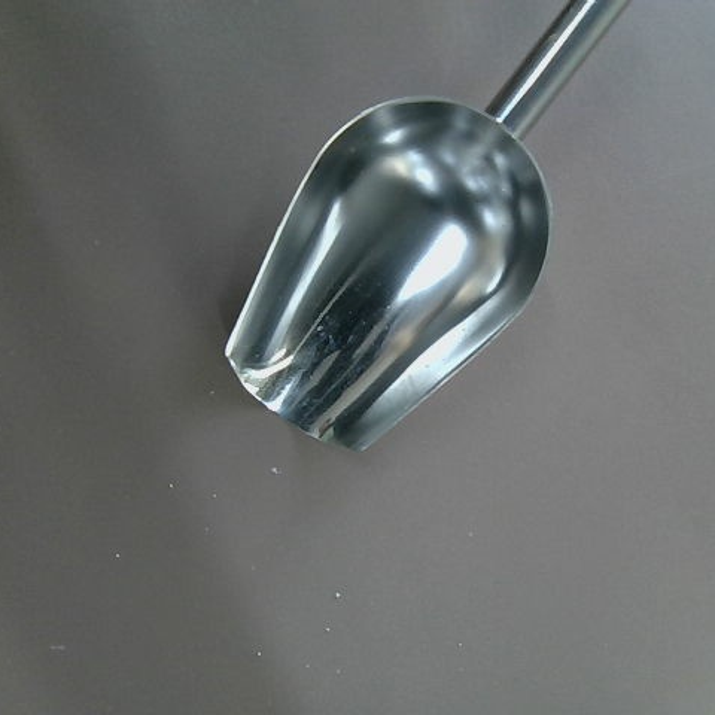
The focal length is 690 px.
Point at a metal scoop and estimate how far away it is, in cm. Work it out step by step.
Pixel: (389, 321)
Edges: (325, 146), (545, 256)
Size in pixels = sqrt((545 - 325)^2 + (256 - 146)^2) = 246 px
Actual size: about 9.3 cm
Depth = focal length * actual size / size in pixels = 690 * 9.3 / 246 = 26.1 cm
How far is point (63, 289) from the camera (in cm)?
28.3
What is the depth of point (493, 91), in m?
0.301
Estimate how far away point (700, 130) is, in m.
0.314
